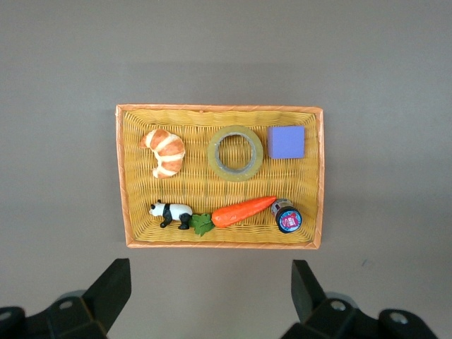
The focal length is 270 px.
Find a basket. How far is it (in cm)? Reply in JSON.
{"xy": [294, 179], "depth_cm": 59.5}
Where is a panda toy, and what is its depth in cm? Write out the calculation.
Location: (171, 212)
Opposite edges: (149, 211), (190, 219)
Apparent size = sqrt((190 - 149)^2 + (219 - 211)^2) = 42 px
Real size ≈ 8.7 cm
Depth = focal length * real size / apparent size = 270 * 8.7 / 42 = 55.9 cm
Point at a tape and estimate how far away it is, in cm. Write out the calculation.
Location: (231, 174)
Opposite edges: (207, 153), (263, 153)
Apparent size = 263 - 207 = 56 px
Real size ≈ 10.9 cm
Depth = focal length * real size / apparent size = 270 * 10.9 / 56 = 52.6 cm
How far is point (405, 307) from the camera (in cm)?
65.0
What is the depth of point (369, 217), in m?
0.62
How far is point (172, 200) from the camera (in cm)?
60.2
